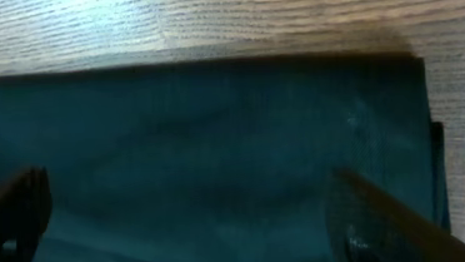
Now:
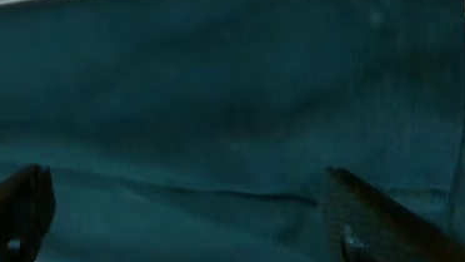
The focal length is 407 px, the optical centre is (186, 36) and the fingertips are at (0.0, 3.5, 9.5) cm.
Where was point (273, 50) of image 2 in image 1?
[261, 141]
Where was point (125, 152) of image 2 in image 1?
[118, 228]
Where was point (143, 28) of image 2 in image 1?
[142, 110]
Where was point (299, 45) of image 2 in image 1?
[285, 139]
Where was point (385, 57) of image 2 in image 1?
[361, 154]
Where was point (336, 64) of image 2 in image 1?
[319, 159]
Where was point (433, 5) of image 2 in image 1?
[401, 110]
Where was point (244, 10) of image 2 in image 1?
[236, 103]
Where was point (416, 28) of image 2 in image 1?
[388, 129]
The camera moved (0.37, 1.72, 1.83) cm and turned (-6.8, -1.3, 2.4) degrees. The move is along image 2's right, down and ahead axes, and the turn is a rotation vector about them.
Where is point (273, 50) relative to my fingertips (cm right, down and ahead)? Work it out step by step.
In image 1: (261, 141)
Lens distortion: small
Without the rotation = (261, 141) rotated by (6.8, 1.3, -2.4) degrees = (272, 88)
Parallax in y = 88 - 50 = 38 px
Pixels from centre = 88 - 36 = 52 px
Depth = (focal length * move down - pixels from centre * move ahead) / parallax = (407 * 1.72 - 52 * 1.83) / 38 = (700.04 - 95.16) / 38 = 604.88 / 38 = 15.9 cm
Right of the camera = (x - centre x) * depth / focal length = (273 - 186) * 15.9 / 407 = 3.4 cm
Down from the camera = (y - centre y) * depth / focal length = (50 - 36) * 15.9 / 407 = 0.5 cm
From the fingertips = (right, down, depth) - fingertips = (3.4, 0.5, 15.9) - (0.0, 3.5, 9.5) = (3.4, -3.0, 6.4) cm
Between the fingers? no
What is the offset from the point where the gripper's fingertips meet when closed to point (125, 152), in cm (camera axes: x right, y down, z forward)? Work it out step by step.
In image 1: (118, 228)
Lens distortion: small
Without the rotation = (118, 228) rotated by (6.8, 1.3, -2.4) degrees = (137, 174)
Parallax in y = 174 - 152 = 22 px
Pixels from centre = 174 - 36 = 138 px
Depth = (focal length * move down - pixels from centre * move ahead) / parallax = (407 * 1.72 - 138 * 1.83) / 22 = (700.04 - 252.54) / 22 = 447.5 / 22 = 20.3 cm
Right of the camera = (x - centre x) * depth / focal length = (125 - 186) * 20.3 / 407 = -3.0 cm
Down from the camera = (y - centre y) * depth / focal length = (152 - 36) * 20.3 / 407 = 5.8 cm
From the fingertips = (right, down, depth) - fingertips = (-3.0, 5.8, 20.3) - (0.0, 3.5, 9.5) = (-3.0, 2.3, 10.8) cm
Between the fingers? no
